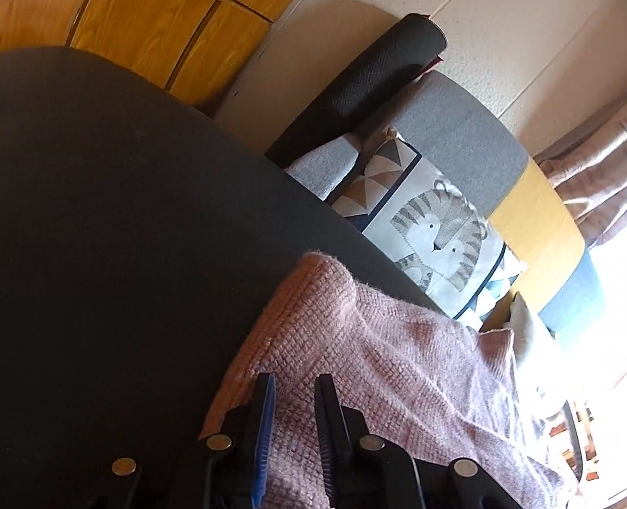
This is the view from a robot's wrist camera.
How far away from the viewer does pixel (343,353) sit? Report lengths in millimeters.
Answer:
154 mm
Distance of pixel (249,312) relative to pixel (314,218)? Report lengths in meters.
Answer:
0.142 m
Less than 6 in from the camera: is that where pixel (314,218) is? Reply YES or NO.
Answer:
NO
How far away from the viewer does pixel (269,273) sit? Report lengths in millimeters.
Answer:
207 mm
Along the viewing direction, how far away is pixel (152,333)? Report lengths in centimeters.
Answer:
13.0 cm
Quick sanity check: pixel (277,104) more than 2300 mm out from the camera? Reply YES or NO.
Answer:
NO
